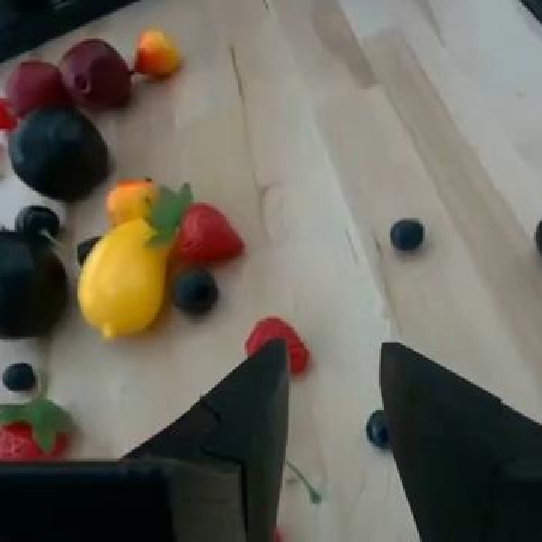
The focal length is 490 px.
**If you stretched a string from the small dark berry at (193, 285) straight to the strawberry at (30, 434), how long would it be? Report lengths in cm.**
9.7 cm

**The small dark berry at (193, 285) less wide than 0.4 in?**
No.

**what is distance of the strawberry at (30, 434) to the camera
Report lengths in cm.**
About 21.4 cm.

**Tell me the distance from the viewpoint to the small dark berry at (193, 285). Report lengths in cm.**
Close to 23.2 cm.

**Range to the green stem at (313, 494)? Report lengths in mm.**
185 mm, roughly.

